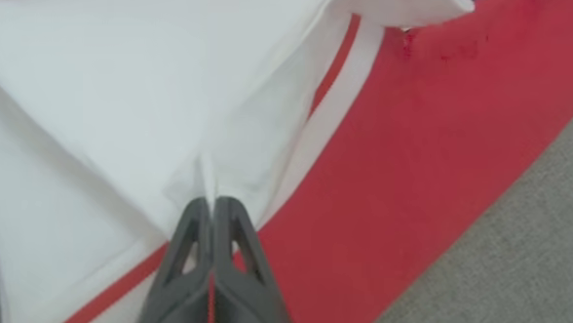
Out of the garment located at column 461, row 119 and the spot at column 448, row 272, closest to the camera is the spot at column 448, row 272.
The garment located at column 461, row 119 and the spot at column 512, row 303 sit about 69 millimeters from each other.
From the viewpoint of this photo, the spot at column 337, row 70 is 171 millimeters away.
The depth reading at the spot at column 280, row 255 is 136 millimeters.
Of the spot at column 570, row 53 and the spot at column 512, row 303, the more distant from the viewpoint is the spot at column 570, row 53.
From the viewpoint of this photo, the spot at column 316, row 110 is 162 millimeters away.
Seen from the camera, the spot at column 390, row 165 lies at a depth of 170 millimeters.
